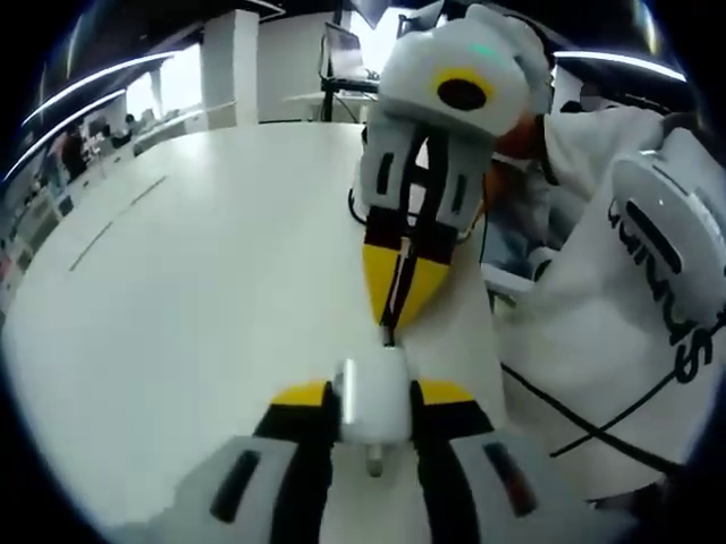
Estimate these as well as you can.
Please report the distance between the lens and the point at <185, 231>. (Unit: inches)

8.7 inches.

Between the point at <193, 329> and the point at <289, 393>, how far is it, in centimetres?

11.3 centimetres.

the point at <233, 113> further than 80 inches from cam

Yep.

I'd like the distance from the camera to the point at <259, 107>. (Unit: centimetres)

373.7 centimetres.

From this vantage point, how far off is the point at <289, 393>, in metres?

0.087 metres.

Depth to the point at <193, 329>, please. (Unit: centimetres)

14.2 centimetres.

